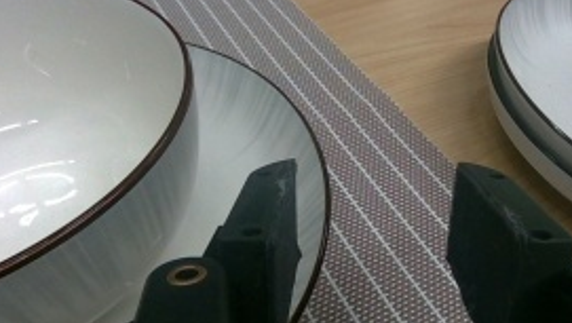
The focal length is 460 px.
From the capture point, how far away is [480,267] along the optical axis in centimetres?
8.5

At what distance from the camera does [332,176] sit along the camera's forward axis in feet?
0.630

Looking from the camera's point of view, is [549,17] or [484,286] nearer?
[484,286]

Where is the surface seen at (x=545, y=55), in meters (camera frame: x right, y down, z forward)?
(0.133, -0.054, 0.225)

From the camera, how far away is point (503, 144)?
0.205 m

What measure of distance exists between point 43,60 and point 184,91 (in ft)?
0.233

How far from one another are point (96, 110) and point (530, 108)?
0.151 metres

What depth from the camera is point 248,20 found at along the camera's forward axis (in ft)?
0.911

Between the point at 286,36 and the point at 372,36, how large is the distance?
0.050m

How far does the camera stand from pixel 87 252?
91 millimetres

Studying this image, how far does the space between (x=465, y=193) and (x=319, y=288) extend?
0.256ft

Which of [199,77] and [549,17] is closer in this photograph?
[199,77]

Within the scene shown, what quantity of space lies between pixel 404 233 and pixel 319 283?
0.039 metres

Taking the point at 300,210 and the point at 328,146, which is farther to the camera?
the point at 328,146

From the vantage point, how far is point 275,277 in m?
0.075

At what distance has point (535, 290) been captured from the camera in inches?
2.75

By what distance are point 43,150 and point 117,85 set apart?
0.122ft

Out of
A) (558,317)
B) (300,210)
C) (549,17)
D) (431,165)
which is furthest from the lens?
(549,17)

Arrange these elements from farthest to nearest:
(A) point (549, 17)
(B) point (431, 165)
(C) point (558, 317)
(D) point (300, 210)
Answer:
(A) point (549, 17) → (B) point (431, 165) → (D) point (300, 210) → (C) point (558, 317)

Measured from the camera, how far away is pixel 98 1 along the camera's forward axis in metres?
0.147

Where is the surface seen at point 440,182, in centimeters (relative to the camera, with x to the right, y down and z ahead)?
(6.6, 0.9, 18.9)

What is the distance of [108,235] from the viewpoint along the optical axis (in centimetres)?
9.4

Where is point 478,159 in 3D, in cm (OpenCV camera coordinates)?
(8.7, -0.1, 19.9)
